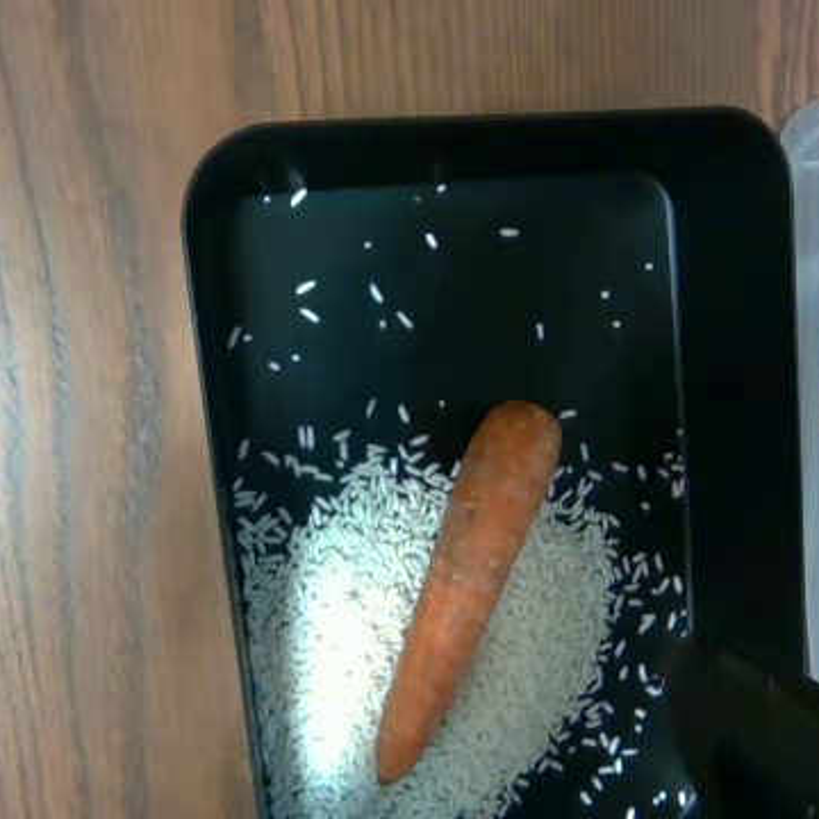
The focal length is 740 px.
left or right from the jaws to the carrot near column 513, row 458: right
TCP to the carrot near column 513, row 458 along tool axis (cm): 12.3
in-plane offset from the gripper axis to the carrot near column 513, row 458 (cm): right 6.1, down 3.8
